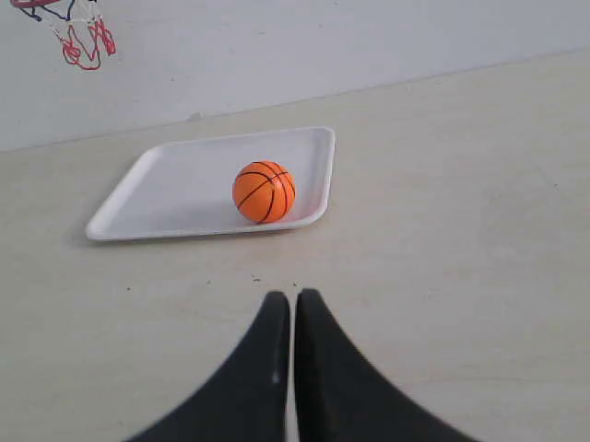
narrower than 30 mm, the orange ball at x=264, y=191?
No.
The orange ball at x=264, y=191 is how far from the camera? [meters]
The depth is 0.413 m.
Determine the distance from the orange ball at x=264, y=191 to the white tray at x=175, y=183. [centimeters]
The distance is about 17.9 cm.
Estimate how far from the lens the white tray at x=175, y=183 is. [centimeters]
Roughly 54.9 cm.
